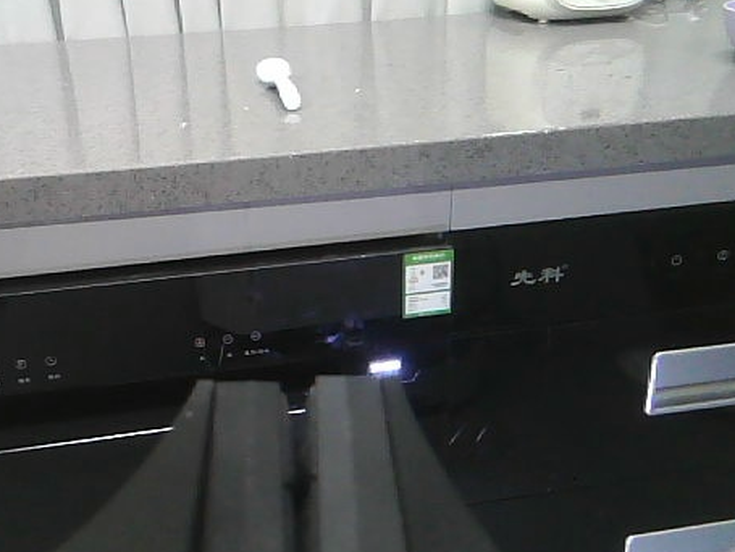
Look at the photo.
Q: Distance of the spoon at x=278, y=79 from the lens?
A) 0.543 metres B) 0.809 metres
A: B) 0.809 metres
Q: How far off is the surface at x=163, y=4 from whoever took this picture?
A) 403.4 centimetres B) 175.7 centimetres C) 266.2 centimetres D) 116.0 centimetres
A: D) 116.0 centimetres
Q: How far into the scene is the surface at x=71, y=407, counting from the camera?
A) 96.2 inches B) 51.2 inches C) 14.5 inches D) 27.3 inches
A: D) 27.3 inches
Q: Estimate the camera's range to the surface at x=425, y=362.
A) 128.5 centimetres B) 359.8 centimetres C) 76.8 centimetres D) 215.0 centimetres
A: C) 76.8 centimetres
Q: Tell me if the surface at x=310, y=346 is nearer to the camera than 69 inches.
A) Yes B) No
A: A) Yes
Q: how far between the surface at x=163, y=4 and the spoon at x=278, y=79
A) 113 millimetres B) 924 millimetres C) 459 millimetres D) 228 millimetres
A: C) 459 millimetres
